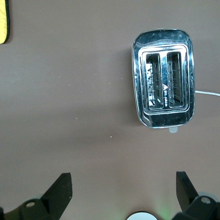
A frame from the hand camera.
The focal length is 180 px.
> How far is the toaster at (x=164, y=77) beyond where the jaws currently end, along the gripper axis in inches?
11.7 inches.
> how far is the toaster at (x=164, y=77) off the gripper centerline, left or right in inches?
3.4 inches to the right.
